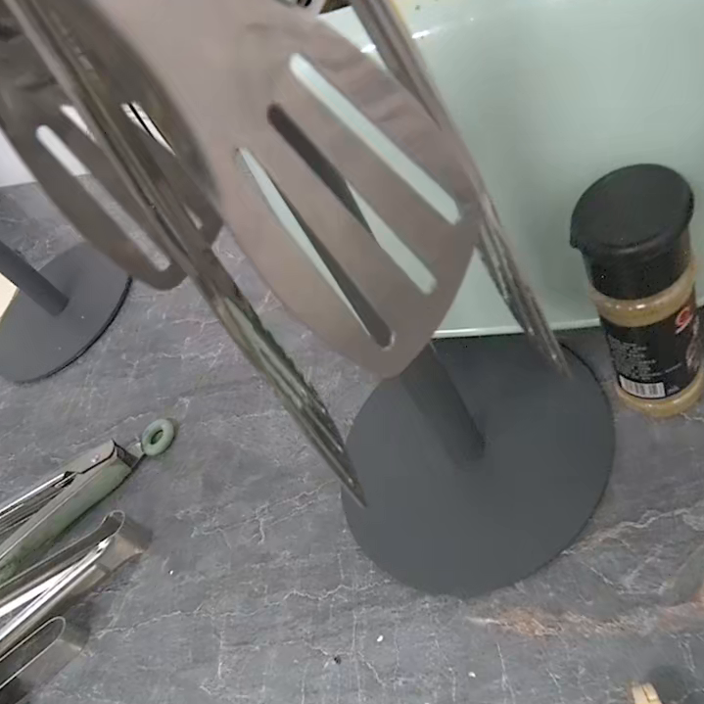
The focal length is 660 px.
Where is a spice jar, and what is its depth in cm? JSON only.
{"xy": [634, 206], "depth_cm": 22.6}
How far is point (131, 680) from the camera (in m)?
0.344
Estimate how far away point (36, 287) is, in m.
0.529
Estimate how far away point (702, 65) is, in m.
0.218
